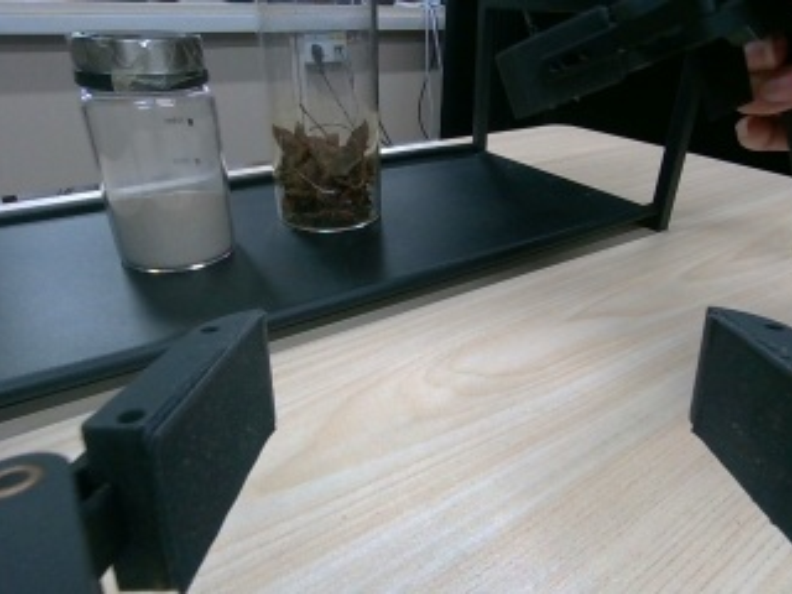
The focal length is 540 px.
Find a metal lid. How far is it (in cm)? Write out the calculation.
Position in the image: (149, 60)
Endpoints: (137, 33), (137, 87)
Apparent size = 87 - 33 = 54 px
True size ≈ 2.1 cm
Distance from the camera = focal length × true size / apparent size = 540 × 2.1 / 54 = 21.0 cm
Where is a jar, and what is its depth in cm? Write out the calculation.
Position in the image: (147, 100)
Endpoints: (133, 36), (183, 269)
Apparent size = √((183 - 133)² + (269 - 36)²) = 238 px
True size ≈ 10.4 cm
Distance from the camera = focal length × true size / apparent size = 540 × 10.4 / 238 = 23.6 cm
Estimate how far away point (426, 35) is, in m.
1.687
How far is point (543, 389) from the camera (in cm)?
20.8
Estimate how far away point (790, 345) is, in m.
0.075
